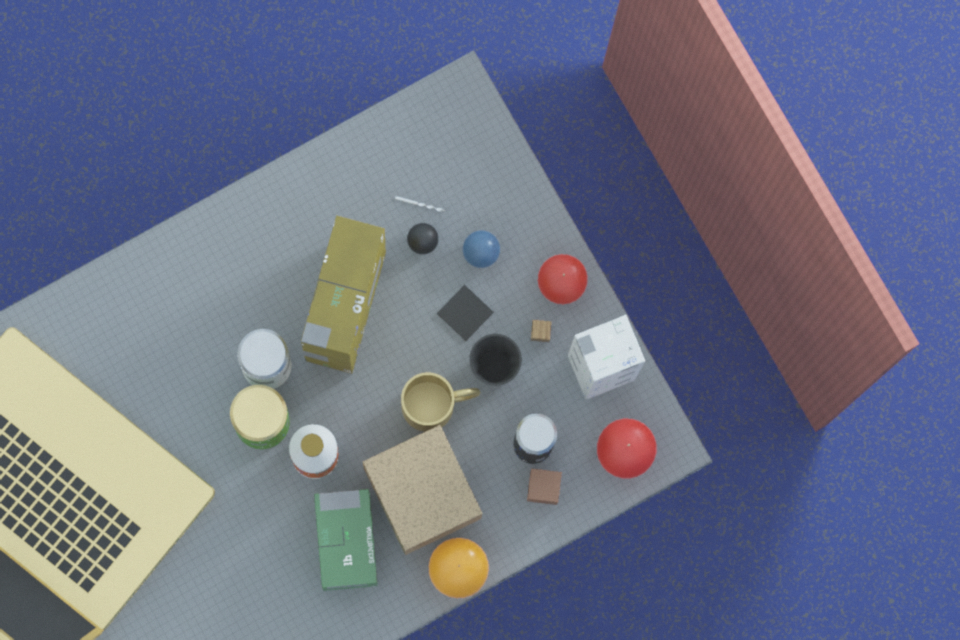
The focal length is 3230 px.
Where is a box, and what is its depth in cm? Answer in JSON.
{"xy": [345, 540], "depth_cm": 423.8}
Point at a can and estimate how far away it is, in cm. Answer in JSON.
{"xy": [260, 417], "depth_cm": 421.2}
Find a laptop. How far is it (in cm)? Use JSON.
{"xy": [78, 501], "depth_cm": 428.9}
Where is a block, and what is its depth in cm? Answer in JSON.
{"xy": [540, 331], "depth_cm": 432.2}
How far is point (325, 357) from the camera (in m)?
4.24
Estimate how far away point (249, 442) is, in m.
4.25
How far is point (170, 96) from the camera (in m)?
5.09
